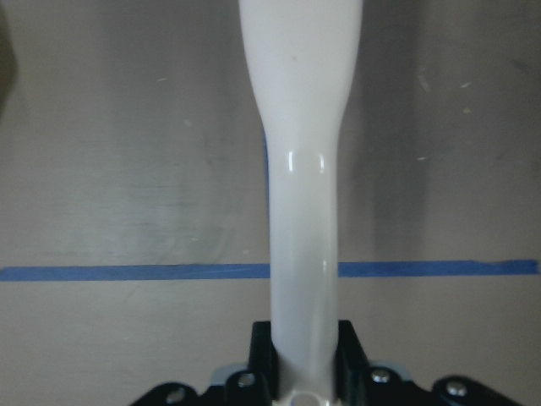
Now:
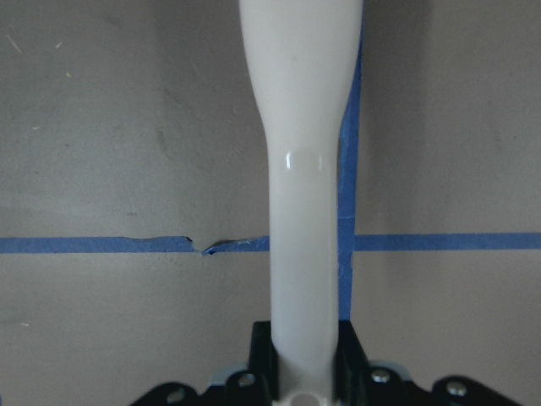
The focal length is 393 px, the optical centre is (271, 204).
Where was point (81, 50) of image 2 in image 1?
[479, 89]
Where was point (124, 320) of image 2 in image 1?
[439, 342]
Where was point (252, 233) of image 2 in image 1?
out of view
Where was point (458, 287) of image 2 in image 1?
out of view
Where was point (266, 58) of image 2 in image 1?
moved
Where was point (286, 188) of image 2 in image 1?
moved
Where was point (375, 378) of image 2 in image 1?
on the gripper
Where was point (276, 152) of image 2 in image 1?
moved
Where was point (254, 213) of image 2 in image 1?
out of view
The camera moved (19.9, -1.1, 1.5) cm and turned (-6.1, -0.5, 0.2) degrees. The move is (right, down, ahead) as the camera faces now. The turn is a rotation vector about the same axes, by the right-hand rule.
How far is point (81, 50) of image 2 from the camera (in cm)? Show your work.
Match in image 1: (479, 89)
Lens distortion: small
Corrected for the turn = (479, 89) rotated by (6.1, 0.5, -0.2) degrees = (491, 40)
Disparity in x = 491 - 81 = 410 px
Pixels from centre = 491 - 271 = 220 px
Depth = (focal length · move right - pixels from centre · move ahead) / disparity = (393 · 19.9 - 220 · 1.5) / 410 = (7820.7 - 330) / 410 = 7490.7 / 410 = 18.3 cm
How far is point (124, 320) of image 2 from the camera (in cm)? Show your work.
Match in image 1: (439, 342)
Lens distortion: small
Corrected for the turn = (439, 342) rotated by (6.1, 0.5, -0.2) degrees = (438, 296)
Disparity in x = 438 - 124 = 314 px
Pixels from centre = 438 - 271 = 167 px
Depth = (focal length · move right - pixels from centre · move ahead) / disparity = (393 · 19.9 - 167 · 1.5) / 314 = (7820.7 - 250.5) / 314 = 7570.2 / 314 = 24.1 cm
